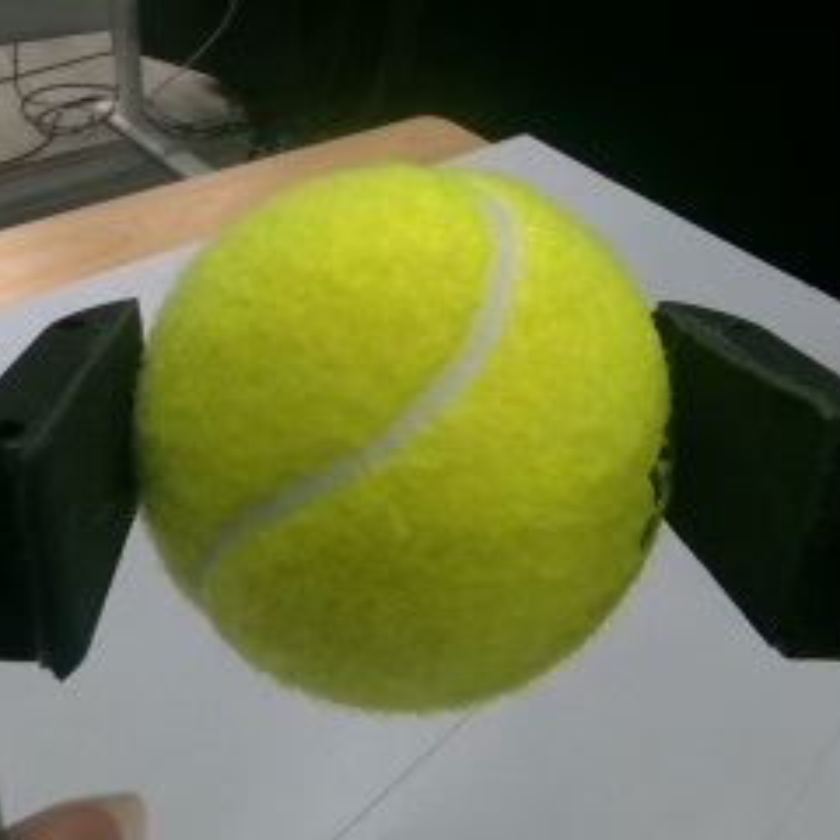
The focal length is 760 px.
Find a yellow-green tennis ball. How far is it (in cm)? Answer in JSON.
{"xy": [400, 404], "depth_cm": 7.9}
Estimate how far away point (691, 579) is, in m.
0.321
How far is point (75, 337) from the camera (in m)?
0.096
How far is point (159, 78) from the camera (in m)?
2.191
